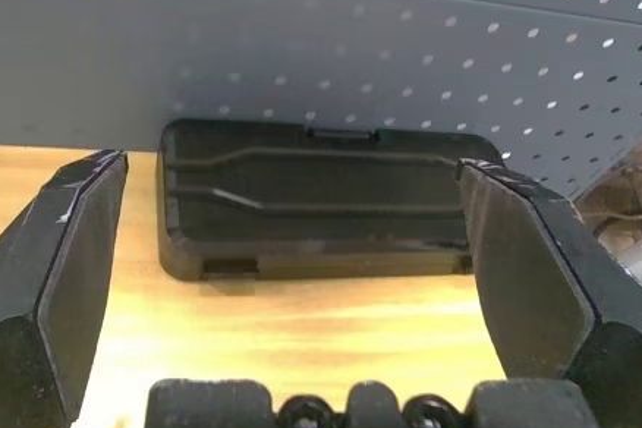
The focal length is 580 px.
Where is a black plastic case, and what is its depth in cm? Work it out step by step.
Pixel: (320, 200)
Endpoints: (329, 129), (329, 276)
Span in the image = 276 - 129 = 147 px
True span ≈ 7.7 cm
Distance = focal length · true span / span in the image = 580 · 7.7 / 147 = 30.4 cm
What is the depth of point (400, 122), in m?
0.335
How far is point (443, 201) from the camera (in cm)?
29.8
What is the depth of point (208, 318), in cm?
26.7
